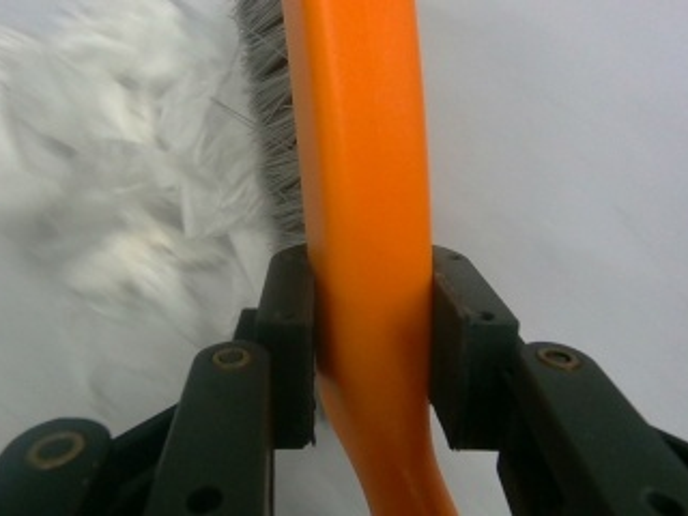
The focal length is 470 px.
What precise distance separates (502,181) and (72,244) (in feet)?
0.503

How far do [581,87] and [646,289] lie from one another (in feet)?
0.248

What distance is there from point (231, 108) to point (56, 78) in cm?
6.8

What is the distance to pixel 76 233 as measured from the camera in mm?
161

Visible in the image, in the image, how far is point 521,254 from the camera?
0.534 ft

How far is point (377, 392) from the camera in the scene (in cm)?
9.0

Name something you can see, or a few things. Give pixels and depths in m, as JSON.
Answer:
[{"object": "scraps", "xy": [117, 194], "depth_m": 0.164}, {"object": "brush", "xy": [360, 130], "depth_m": 0.083}]

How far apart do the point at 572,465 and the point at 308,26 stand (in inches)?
3.01

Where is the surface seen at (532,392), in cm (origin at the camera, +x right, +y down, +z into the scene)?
(2.6, 1.9, 6.7)

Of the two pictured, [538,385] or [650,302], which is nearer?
[538,385]

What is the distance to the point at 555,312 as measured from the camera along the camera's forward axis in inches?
6.29

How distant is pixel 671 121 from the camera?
0.172m

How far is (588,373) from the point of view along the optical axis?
6.9cm

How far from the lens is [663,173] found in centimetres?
16.9

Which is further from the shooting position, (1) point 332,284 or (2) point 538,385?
(1) point 332,284

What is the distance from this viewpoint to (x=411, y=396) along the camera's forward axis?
0.299 ft

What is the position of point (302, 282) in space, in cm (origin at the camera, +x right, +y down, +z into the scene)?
(-0.8, 0.5, 8.9)

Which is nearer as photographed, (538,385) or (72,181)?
(538,385)
